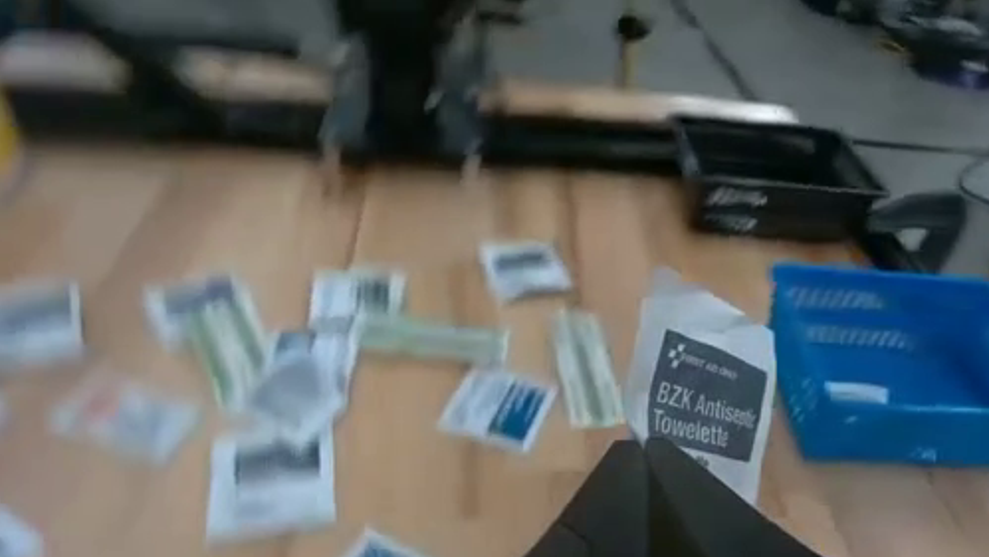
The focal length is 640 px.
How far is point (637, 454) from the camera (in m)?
0.096
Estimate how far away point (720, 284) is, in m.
0.450
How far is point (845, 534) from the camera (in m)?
0.312
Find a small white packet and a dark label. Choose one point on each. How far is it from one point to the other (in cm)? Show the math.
Small white packet: at (522, 264), depth ~ 43.2 cm
Dark label: at (708, 389), depth ~ 12.3 cm
Difference across the image ~ 9.3 cm
Depth difference = 43.2 - 12.3 = 30.9 cm
Distance = sqrt(difference across the image**2 + depth difference**2) = sqrt(9.3**2 + 30.9**2) = 32.3 cm
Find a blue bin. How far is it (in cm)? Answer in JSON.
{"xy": [924, 335], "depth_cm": 40.9}
